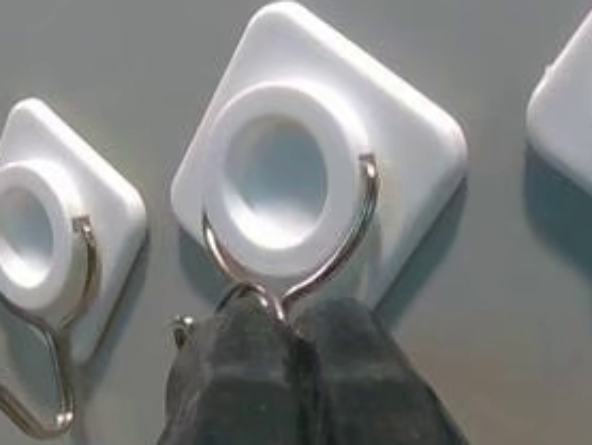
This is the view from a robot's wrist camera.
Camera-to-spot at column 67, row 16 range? 15.6 cm
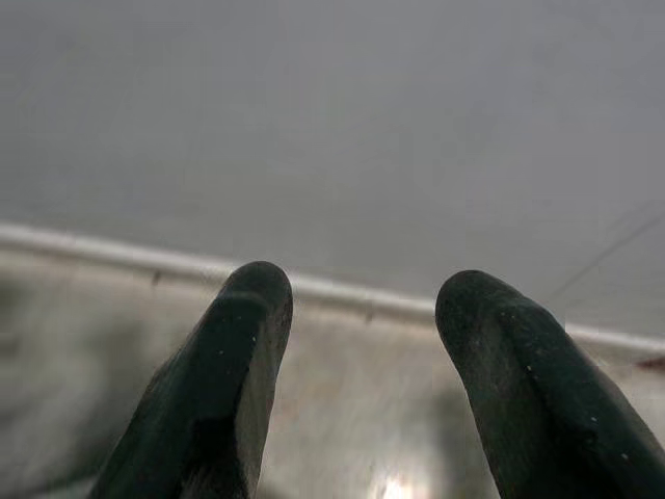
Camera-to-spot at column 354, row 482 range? 64.1 cm
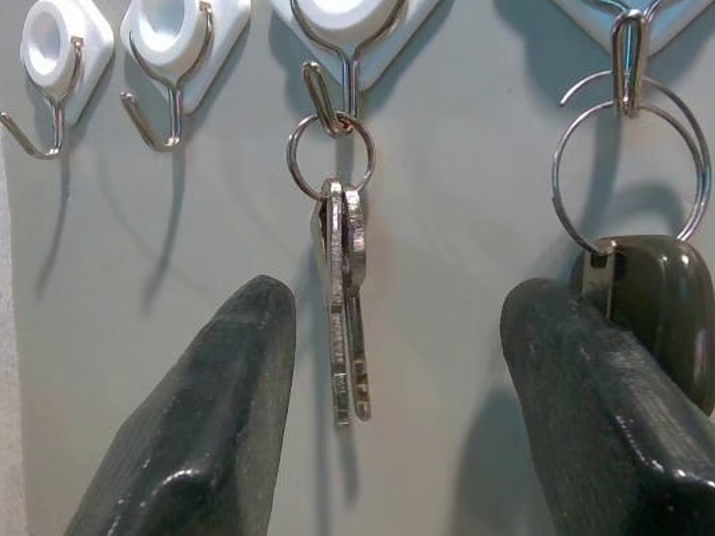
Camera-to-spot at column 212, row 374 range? 6.8 cm
